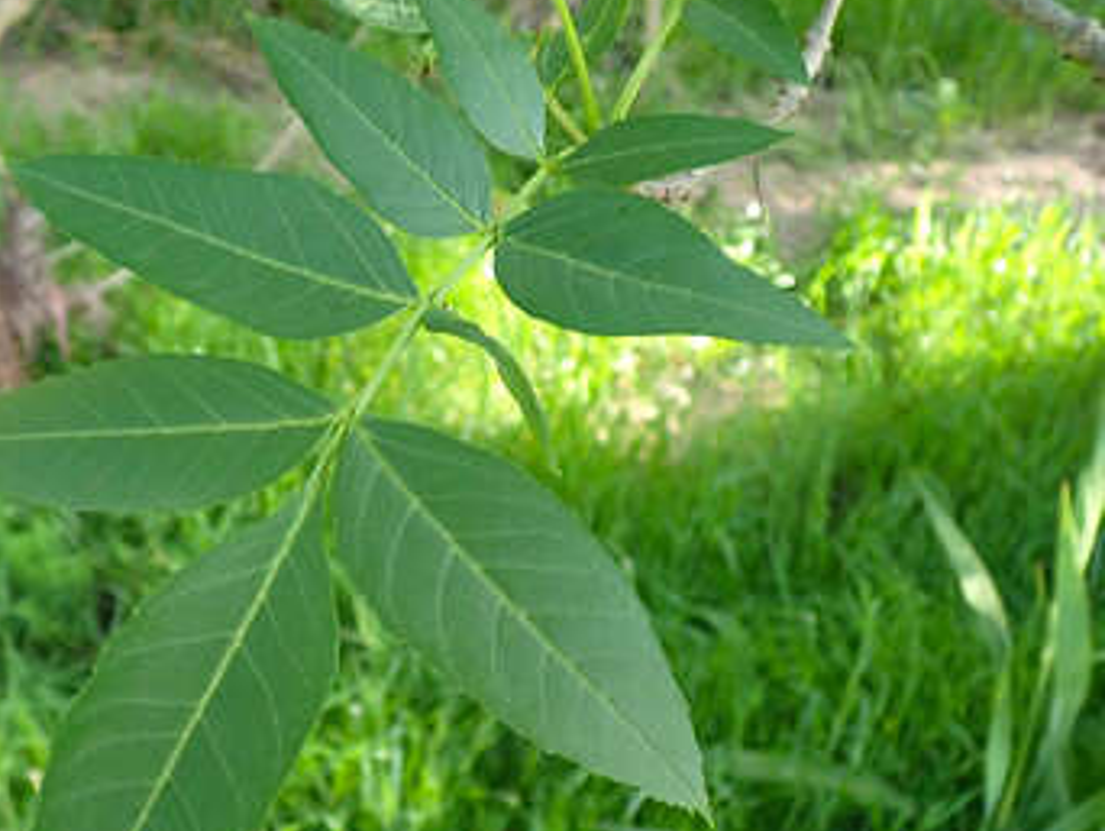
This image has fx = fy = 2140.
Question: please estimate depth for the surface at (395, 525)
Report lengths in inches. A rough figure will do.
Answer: 13 in

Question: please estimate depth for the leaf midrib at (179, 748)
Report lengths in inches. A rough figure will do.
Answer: 12 in

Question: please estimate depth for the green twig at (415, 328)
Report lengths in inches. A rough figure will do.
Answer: 14 in

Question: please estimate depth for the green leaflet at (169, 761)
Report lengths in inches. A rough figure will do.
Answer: 12 in

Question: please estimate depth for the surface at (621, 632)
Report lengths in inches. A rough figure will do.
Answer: 12 in

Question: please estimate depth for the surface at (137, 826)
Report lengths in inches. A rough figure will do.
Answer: 12 in

